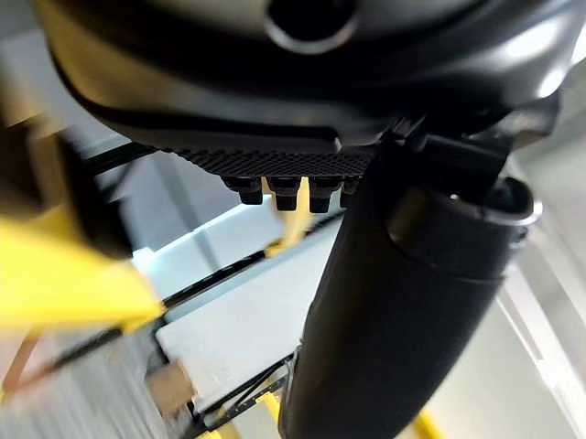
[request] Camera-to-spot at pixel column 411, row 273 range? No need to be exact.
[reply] about 6 centimeters
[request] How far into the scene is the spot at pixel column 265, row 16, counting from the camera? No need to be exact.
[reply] about 4 centimeters
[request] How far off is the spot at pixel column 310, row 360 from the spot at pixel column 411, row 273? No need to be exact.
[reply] about 4 centimeters
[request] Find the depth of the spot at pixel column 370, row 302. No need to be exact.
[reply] about 7 centimeters
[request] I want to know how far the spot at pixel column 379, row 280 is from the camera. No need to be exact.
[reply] about 6 centimeters
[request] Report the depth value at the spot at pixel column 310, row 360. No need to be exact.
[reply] about 8 centimeters
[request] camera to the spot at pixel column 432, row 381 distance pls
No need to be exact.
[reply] about 7 centimeters
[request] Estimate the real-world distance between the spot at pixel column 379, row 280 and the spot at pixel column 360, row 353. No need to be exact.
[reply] about 2 centimeters
